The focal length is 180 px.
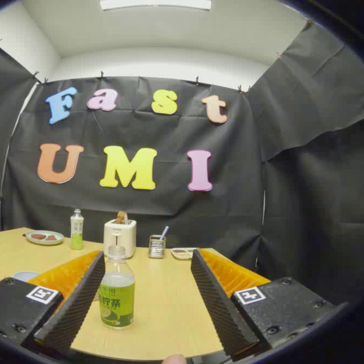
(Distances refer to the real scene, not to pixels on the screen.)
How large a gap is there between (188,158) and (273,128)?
58.9cm

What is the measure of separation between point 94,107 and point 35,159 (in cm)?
59.2

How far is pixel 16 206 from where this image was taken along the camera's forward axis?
29.99 inches

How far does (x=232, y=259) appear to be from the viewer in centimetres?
93.4

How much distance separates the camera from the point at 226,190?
1.03m

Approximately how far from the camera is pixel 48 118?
0.93 meters

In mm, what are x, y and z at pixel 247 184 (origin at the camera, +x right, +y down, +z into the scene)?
(403, 15, 1025)

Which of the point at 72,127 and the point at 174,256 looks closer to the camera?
the point at 174,256

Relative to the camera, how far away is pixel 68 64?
1.14 metres

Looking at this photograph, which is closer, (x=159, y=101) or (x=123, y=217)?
(x=123, y=217)

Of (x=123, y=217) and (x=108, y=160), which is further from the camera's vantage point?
(x=108, y=160)

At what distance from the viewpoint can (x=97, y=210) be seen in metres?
0.89

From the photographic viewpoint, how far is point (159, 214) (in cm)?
95.6

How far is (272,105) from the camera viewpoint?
90.3 centimetres

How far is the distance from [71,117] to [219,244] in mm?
1372

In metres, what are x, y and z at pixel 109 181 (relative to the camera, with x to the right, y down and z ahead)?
(-0.414, -0.003, 0.942)

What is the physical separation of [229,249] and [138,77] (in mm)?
1549

